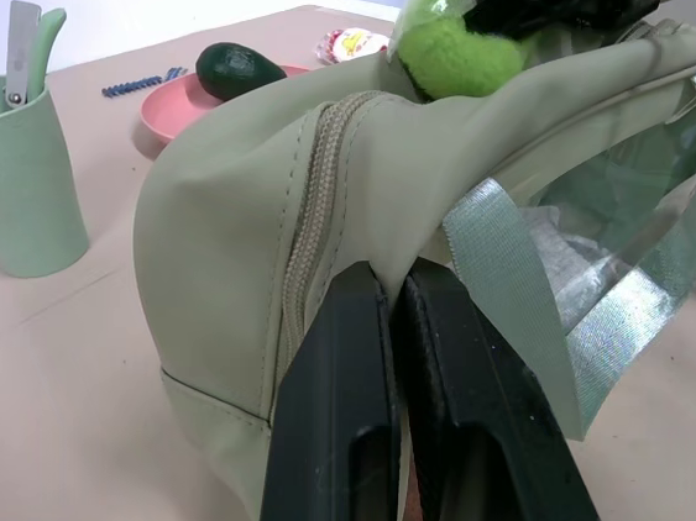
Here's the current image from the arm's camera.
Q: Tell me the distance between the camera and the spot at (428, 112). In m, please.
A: I'd say 0.112 m.
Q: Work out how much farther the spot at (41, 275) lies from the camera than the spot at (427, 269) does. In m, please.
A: The spot at (41, 275) sits 0.210 m further back.
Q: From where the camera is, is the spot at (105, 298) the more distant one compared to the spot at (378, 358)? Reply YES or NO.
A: YES
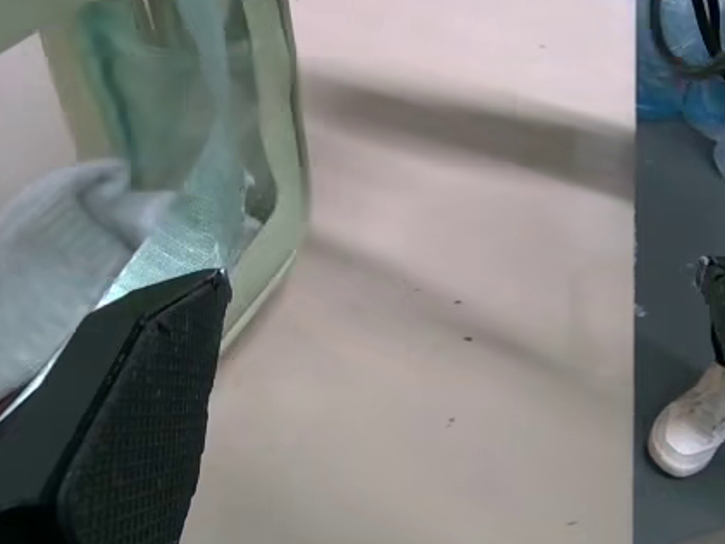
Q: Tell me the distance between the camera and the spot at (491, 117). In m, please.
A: I'd say 0.395 m.
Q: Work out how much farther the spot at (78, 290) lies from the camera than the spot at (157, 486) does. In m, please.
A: The spot at (78, 290) sits 0.153 m further back.
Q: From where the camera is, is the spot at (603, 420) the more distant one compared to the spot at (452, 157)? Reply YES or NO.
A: NO
